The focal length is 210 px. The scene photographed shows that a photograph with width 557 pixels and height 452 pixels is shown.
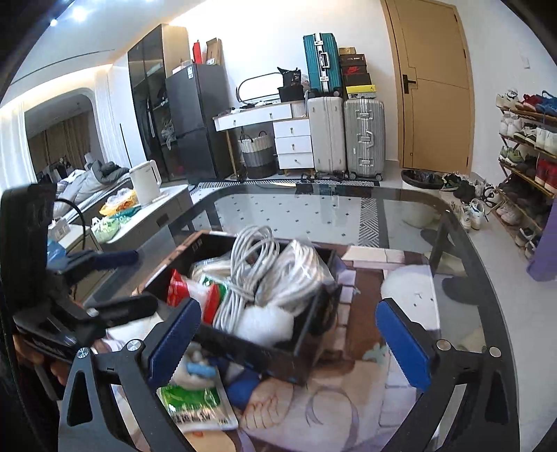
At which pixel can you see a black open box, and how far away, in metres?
[303, 344], 0.132 metres

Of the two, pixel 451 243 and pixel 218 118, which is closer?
pixel 451 243

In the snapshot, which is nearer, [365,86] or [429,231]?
[429,231]

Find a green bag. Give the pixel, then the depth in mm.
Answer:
(191, 399), 143 mm

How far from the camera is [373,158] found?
5.383 feet

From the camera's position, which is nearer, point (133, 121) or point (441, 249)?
point (441, 249)

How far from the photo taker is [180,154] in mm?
2297

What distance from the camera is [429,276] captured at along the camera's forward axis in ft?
0.816

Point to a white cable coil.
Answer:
(251,264)

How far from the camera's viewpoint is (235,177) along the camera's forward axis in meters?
2.299

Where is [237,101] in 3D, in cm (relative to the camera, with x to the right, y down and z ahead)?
(-60.3, -164.3, 206.5)

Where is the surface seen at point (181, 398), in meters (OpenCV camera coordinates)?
(-0.101, 0.149, 0.141)

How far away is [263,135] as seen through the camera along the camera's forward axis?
2.215m

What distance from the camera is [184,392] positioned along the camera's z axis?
0.480 feet

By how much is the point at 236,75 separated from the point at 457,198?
2599 mm

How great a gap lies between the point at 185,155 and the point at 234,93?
3.121 ft

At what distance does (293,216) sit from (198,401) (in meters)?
0.385

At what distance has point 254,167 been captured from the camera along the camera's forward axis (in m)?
2.094

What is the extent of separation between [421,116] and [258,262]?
7.827 ft

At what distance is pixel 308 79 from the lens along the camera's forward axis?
5.107 feet
